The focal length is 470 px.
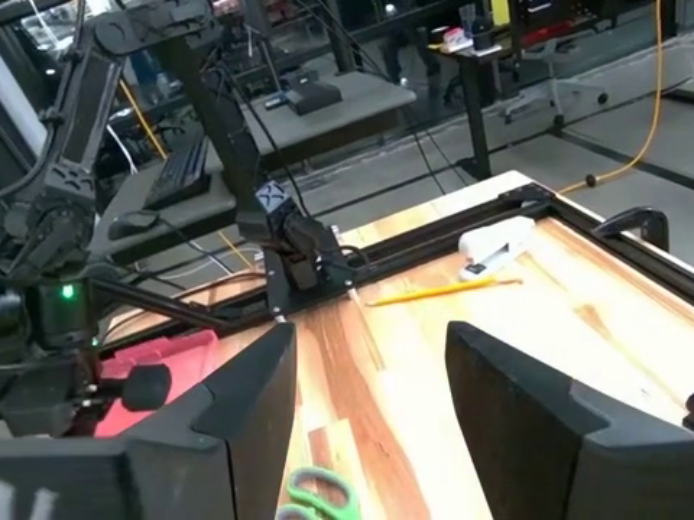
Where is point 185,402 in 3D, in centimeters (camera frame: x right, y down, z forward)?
(-2.3, 2.1, 6.7)

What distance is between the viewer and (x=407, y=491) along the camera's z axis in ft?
1.301

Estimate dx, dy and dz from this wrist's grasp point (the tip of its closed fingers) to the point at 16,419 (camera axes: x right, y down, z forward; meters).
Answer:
(-0.273, 0.110, 0.255)

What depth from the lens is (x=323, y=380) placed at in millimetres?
539

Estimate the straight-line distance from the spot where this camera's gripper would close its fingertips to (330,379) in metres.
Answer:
0.445

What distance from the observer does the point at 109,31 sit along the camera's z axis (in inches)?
16.28

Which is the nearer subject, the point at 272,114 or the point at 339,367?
the point at 339,367

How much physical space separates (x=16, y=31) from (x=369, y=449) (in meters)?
3.870

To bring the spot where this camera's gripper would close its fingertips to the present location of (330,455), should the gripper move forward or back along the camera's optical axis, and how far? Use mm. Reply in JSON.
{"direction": "forward", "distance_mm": 340}

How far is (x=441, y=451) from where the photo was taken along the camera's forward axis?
419 millimetres

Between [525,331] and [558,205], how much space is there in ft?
0.835

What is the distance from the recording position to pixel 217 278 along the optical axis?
83.0 centimetres

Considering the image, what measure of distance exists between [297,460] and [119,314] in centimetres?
56.1

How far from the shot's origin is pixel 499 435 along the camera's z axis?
0.081 meters

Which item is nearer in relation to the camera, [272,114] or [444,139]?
[272,114]

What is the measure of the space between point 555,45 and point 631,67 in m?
0.656

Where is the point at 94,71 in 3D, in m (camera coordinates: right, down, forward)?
(-0.225, -0.168, 0.407)

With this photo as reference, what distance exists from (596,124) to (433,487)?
131.73 inches

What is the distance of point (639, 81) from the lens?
3388 millimetres

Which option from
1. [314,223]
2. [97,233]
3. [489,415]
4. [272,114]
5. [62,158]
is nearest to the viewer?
[489,415]

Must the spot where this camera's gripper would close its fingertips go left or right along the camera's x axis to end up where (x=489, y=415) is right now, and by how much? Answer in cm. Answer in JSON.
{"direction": "right", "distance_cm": 1.9}

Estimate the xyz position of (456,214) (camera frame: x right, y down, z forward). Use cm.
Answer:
(17.2, -7.2, 75.0)

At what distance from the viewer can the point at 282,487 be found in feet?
1.408

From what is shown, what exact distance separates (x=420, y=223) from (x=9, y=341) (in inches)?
23.28

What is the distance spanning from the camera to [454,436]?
0.429 metres

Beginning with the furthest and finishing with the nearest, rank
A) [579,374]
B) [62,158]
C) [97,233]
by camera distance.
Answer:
[97,233] > [579,374] > [62,158]
